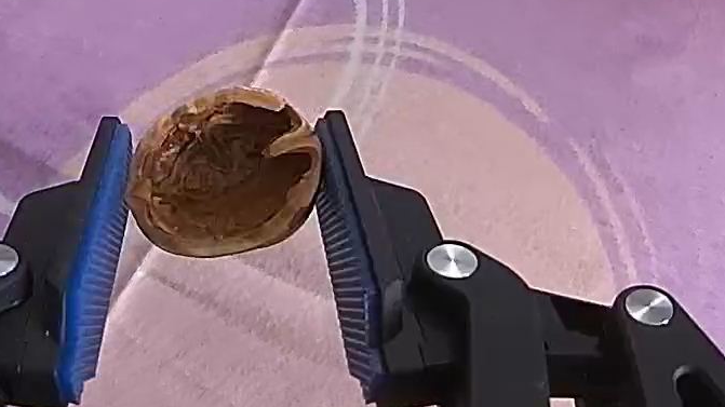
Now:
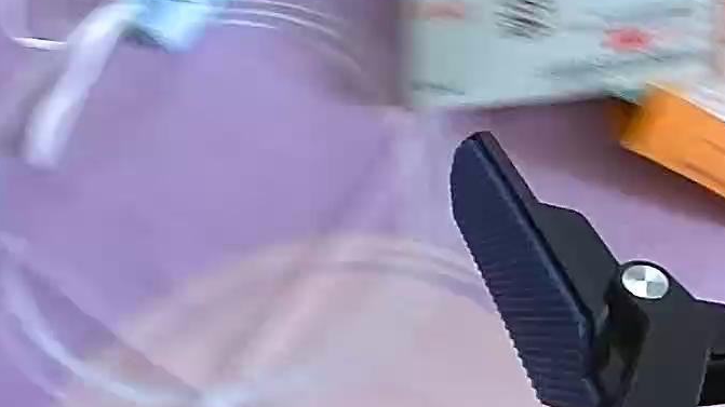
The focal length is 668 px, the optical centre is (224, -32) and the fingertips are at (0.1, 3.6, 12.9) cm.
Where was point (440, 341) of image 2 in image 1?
[404, 124]
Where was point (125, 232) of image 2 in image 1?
[59, 63]
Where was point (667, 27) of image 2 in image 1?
out of view
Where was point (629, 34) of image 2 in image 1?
out of view
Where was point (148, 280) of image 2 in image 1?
[84, 106]
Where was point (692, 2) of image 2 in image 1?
out of view
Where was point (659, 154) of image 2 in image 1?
out of view
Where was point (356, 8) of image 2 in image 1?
out of view
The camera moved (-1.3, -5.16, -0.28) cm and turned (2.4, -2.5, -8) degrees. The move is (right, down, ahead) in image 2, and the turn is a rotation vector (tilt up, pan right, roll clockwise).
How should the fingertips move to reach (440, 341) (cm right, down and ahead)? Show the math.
Same point in image 1: (404, 124)
Lens distortion: too large to triangulate
Depth by eye: about 16.0 cm
Right of the camera: about 6.1 cm
Down from the camera: about 10.6 cm
From the fingertips = (right, down, depth) - fingertips = (6.1, 10.6, 16.0) - (0.1, 3.6, 12.9) = (6.0, 7.0, 3.1) cm
Between the fingers? no
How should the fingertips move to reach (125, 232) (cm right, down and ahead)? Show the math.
Same point in image 1: (59, 63)
Lens distortion: too large to triangulate
Depth by eye: about 19.2 cm
Right of the camera: about -3.0 cm
Down from the camera: about 8.1 cm
From the fingertips = (right, down, depth) - fingertips = (-3.0, 8.1, 19.2) - (0.1, 3.6, 12.9) = (-3.1, 4.5, 6.3) cm
Between the fingers? no
